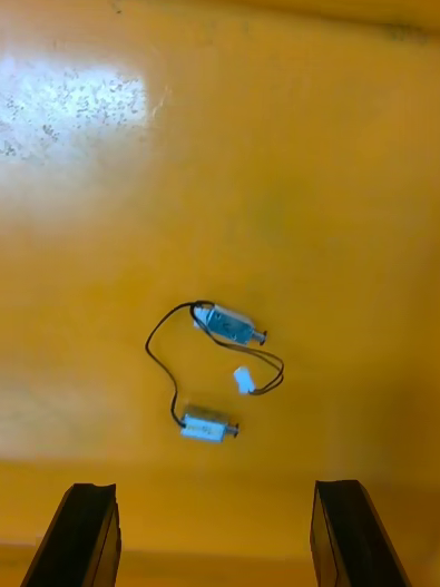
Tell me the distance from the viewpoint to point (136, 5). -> Looks like 17.3 centimeters.
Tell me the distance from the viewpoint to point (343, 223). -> Looks like 19.8 centimeters.
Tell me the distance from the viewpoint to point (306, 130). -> Looks like 18.8 centimeters.
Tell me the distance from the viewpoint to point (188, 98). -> Looks like 18.2 centimeters.
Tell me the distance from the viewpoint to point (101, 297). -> Looks like 20.1 centimeters.
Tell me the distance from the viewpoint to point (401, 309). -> Looks like 20.9 centimeters.
